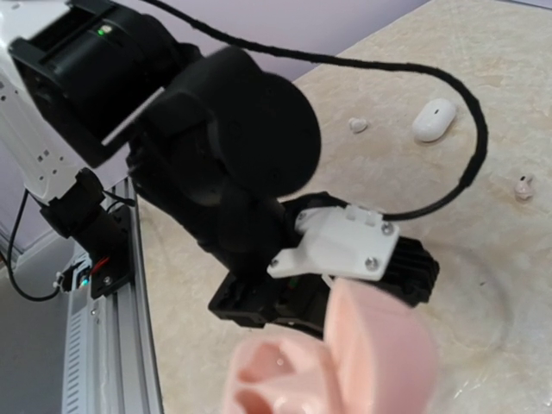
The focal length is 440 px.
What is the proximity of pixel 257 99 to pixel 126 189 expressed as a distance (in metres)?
0.66

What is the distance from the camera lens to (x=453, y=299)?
0.33 meters

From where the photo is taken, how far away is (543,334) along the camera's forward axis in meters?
0.28

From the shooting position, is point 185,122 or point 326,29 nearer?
point 185,122

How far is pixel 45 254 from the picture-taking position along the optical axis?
76.2 centimetres

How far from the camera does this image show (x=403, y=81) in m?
0.61

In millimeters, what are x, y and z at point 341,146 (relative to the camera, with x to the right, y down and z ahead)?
(90, -79, 562)

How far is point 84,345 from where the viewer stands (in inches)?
19.93

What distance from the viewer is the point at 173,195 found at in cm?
25.1

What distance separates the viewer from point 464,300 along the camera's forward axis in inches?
12.86

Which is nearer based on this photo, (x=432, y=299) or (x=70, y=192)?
(x=432, y=299)

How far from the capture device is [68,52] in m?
0.21

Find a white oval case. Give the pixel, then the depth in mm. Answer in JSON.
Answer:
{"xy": [434, 119], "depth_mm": 473}

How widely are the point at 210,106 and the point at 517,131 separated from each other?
0.38m

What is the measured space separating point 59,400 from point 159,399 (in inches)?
5.99

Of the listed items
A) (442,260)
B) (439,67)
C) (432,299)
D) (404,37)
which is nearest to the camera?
(432,299)

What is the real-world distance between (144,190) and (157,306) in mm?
285

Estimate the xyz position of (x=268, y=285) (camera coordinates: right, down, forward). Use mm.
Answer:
(-2, 49, 271)
